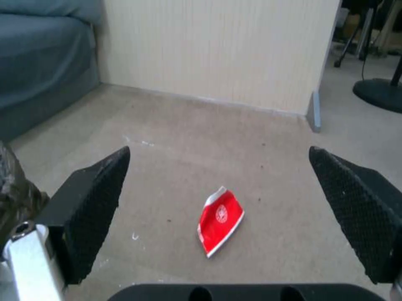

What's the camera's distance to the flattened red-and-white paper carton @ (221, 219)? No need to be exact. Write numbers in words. Fifty-six centimetres
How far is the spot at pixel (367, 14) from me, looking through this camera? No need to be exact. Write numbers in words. Two hundred fifteen centimetres
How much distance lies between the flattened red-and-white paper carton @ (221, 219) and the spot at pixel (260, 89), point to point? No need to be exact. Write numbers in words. Seventy-one centimetres
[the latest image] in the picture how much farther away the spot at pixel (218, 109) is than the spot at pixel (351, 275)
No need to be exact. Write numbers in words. Sixty-two centimetres
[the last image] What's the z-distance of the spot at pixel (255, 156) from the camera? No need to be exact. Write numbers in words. Eighty centimetres
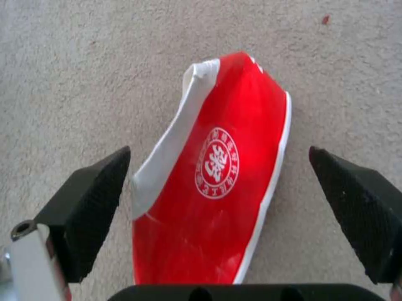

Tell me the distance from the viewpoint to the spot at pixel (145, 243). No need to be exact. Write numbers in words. Fifteen centimetres
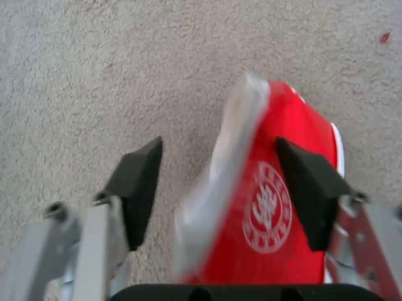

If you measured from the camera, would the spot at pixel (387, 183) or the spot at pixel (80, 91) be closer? The spot at pixel (387, 183)
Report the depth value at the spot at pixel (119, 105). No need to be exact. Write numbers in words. Nineteen centimetres
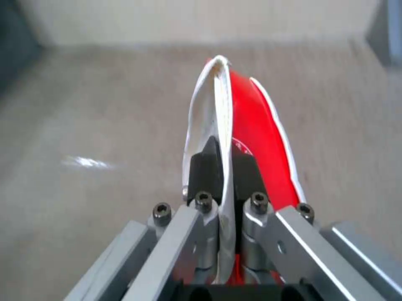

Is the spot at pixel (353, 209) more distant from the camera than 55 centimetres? Nope
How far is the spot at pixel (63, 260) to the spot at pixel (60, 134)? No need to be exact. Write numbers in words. Twenty-four centimetres
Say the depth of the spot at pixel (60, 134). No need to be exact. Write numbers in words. Forty-eight centimetres
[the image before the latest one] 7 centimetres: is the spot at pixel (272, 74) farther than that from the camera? Yep
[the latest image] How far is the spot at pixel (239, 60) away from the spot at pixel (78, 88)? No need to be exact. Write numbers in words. Forty-four centimetres
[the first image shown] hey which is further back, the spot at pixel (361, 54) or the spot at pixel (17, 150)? The spot at pixel (361, 54)
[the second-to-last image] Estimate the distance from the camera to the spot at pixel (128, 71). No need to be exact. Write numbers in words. Twenty centimetres
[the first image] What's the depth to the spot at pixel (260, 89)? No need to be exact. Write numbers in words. One hundred ten centimetres
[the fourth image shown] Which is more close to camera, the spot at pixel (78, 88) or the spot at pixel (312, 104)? The spot at pixel (312, 104)
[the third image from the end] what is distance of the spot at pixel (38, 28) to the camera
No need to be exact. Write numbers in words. Twenty-three centimetres
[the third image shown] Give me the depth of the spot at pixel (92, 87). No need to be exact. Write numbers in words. Twenty centimetres
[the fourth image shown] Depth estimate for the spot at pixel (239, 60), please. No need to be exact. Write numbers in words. Fifty-three centimetres
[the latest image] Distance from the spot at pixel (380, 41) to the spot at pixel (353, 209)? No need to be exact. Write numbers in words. Thirty-eight centimetres
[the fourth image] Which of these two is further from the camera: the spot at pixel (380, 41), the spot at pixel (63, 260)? The spot at pixel (380, 41)
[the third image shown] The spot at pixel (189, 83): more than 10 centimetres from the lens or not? Yep
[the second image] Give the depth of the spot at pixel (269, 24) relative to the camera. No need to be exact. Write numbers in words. Nineteen centimetres
